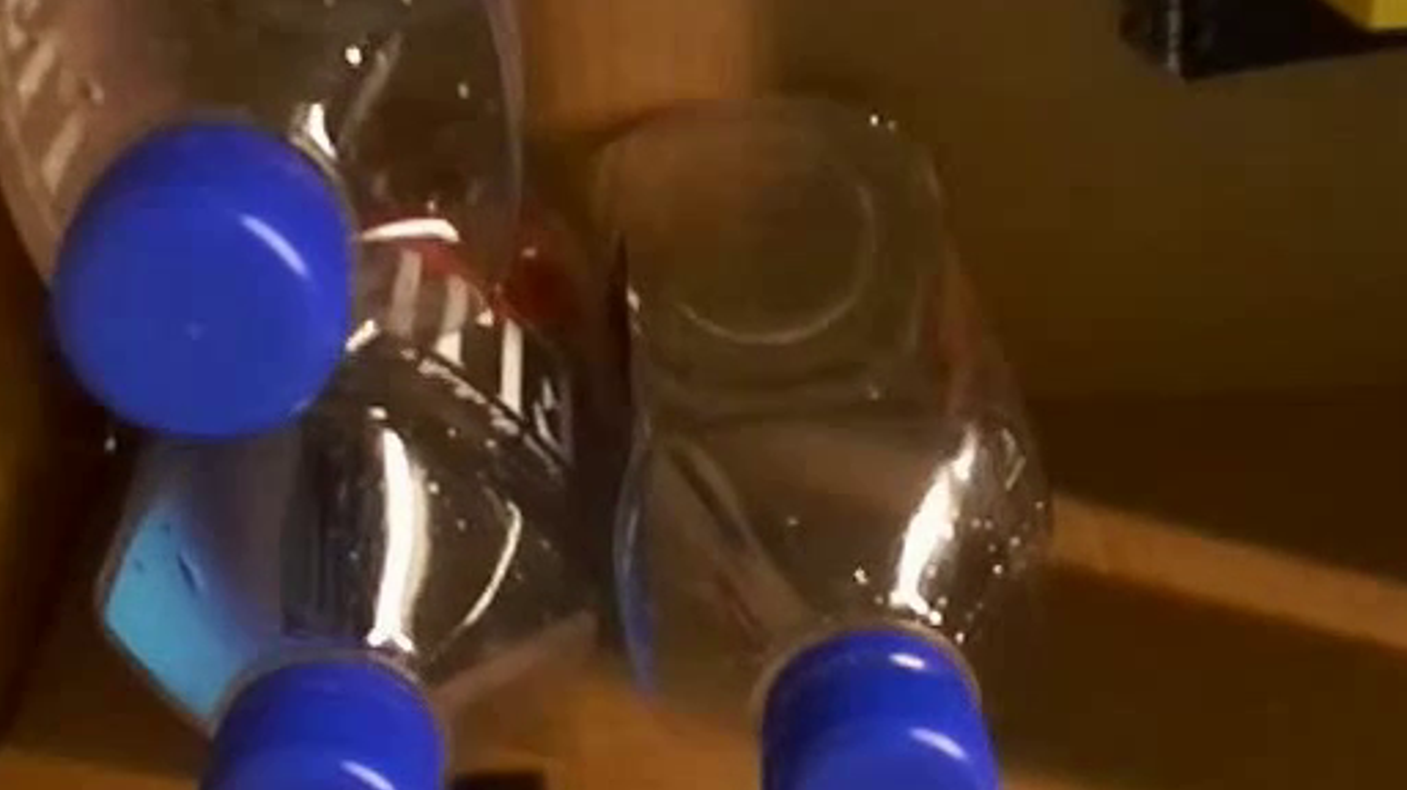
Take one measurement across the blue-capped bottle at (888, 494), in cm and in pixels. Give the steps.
Actual size ≈ 6.4 cm
Opposite edges: (617, 507), (1045, 488)
Size in the image = √((1045 - 617)² + (507 - 488)²) = 428 px
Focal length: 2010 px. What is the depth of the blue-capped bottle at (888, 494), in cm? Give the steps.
Depth = focal length × actual size / size in the image = 2010 × 6.4 / 428 = 30.1 cm
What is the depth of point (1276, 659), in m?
0.354
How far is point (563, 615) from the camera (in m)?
0.299
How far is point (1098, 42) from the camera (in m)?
0.381
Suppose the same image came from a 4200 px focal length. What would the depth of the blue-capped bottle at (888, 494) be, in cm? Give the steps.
Depth = focal length × actual size / size in the image = 4200 × 6.4 / 428 = 62.8 cm
